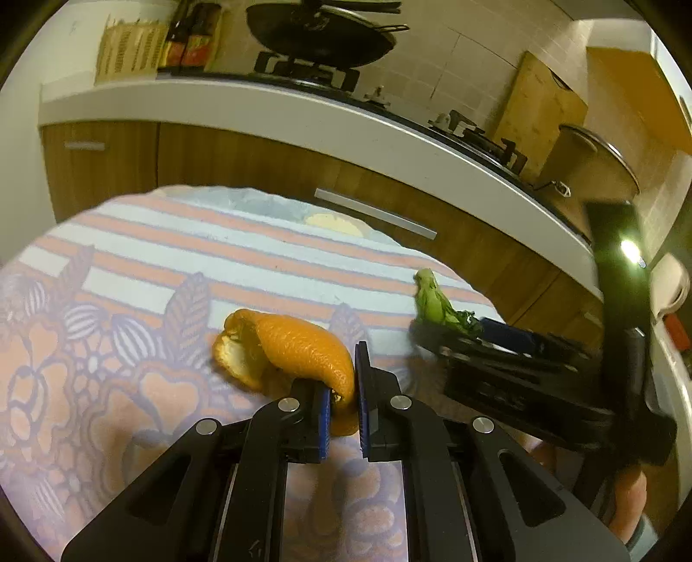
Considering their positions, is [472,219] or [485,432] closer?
[485,432]

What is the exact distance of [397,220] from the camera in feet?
0.94

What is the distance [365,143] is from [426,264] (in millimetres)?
131

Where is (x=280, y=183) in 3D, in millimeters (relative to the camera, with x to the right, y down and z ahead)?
(-73, -116, 275)

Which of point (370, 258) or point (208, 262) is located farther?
point (370, 258)

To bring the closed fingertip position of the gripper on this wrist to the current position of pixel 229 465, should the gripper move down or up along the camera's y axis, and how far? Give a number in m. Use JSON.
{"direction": "down", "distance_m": 0.018}

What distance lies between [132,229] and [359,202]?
22.3 centimetres

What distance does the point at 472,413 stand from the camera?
0.15 meters

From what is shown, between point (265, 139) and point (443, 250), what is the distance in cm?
24.4

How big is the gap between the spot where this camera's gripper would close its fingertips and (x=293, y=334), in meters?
0.04

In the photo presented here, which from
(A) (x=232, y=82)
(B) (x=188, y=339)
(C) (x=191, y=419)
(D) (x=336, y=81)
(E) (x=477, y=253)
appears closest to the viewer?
(C) (x=191, y=419)

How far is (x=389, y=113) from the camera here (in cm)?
30.1

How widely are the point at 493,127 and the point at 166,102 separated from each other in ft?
2.72

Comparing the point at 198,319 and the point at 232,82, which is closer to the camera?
the point at 198,319

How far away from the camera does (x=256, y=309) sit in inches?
6.10

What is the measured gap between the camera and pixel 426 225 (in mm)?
291

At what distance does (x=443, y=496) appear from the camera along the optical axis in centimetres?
4.2

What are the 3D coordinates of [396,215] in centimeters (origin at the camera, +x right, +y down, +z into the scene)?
(5.7, -8.0, 28.5)

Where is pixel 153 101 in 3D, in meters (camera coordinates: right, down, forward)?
(-0.226, -0.217, 0.190)

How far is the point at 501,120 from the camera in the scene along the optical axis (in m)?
0.57

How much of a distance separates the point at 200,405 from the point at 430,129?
0.38 meters

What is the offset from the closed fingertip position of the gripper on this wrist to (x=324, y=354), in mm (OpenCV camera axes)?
(-8, -10, -37)

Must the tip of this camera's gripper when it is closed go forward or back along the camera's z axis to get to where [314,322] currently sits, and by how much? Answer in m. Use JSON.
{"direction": "forward", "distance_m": 0.034}

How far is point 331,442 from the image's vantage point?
0.382ft

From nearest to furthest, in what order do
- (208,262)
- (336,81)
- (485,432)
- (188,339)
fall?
(485,432) → (188,339) → (208,262) → (336,81)

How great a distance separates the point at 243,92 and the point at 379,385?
0.902 ft

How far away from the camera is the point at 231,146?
24.5cm
